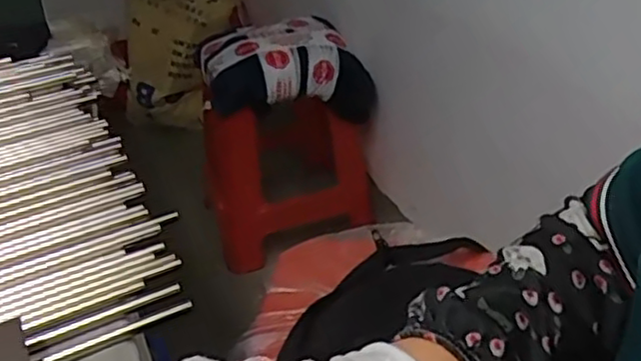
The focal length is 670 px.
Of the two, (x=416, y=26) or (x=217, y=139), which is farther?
(x=416, y=26)

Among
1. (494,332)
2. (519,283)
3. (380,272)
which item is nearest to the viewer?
(494,332)

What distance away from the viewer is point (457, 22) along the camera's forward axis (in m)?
1.745

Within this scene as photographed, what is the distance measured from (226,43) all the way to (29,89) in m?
0.923

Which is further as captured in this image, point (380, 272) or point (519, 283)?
point (380, 272)

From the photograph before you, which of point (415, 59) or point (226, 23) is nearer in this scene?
point (415, 59)

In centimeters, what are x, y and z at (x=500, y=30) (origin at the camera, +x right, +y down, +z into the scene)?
(48.6, -40.4, 180.4)

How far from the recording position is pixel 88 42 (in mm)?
724

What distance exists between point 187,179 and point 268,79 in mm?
518

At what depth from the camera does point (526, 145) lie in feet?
6.354

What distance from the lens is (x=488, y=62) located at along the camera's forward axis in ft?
5.866

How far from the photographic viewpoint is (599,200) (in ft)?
1.114

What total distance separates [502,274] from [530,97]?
5.478ft

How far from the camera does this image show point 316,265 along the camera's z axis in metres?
0.826

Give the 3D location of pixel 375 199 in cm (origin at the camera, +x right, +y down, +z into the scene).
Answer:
(13.7, 4.6, 167.4)

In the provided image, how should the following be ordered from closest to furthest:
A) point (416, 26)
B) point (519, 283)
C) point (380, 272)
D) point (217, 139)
point (519, 283) → point (380, 272) → point (217, 139) → point (416, 26)

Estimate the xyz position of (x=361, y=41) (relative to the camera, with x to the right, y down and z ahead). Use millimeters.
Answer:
(104, -347, 1671)

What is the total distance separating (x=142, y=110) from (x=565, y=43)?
1259 mm

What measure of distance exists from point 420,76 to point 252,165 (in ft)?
1.754

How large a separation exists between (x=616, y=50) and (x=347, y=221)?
958 millimetres

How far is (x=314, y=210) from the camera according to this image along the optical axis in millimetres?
1580

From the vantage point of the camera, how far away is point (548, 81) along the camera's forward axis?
6.205 feet

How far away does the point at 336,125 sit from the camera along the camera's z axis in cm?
152.7
